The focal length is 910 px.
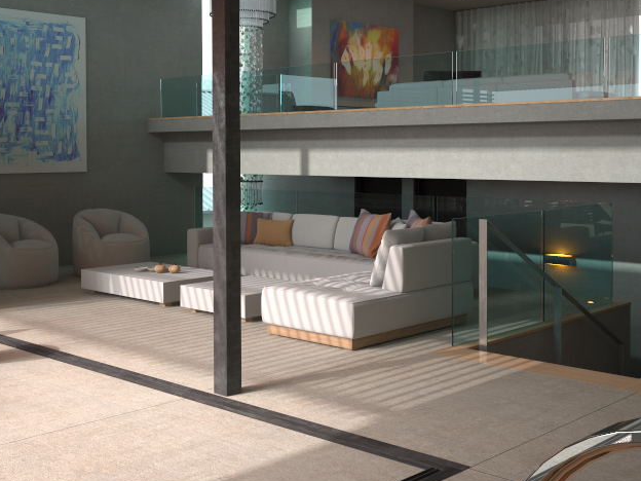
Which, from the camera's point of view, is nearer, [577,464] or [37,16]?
[577,464]

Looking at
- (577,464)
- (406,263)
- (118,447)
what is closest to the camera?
(577,464)

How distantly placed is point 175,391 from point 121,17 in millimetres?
7893

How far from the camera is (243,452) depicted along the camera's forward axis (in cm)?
467

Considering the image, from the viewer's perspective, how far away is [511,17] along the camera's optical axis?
17.1 meters

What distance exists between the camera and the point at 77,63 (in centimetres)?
1185

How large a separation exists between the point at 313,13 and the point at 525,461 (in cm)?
1099

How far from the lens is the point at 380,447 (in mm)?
4677

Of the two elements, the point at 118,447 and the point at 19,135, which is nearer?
the point at 118,447

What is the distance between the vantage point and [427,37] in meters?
17.4

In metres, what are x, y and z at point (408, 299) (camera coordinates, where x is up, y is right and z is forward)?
(-0.46, 0.70, 7.26)

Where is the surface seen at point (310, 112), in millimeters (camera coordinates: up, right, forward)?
(1502, -114, 10573)

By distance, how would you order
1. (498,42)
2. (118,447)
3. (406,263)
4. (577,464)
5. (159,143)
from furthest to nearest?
(498,42), (159,143), (406,263), (118,447), (577,464)

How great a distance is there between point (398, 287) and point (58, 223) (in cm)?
618

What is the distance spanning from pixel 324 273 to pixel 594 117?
307 centimetres

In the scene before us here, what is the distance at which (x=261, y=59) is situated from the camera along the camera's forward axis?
44.1 feet

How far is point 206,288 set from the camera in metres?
8.35

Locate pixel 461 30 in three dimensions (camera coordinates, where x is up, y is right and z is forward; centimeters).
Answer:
(420, 283, 1791)

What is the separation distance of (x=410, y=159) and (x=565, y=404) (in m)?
4.93

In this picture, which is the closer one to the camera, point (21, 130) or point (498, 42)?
point (21, 130)

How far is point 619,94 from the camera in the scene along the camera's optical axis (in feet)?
26.9

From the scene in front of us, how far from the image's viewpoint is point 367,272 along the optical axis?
8.22 m

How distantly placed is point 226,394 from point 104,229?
6004mm
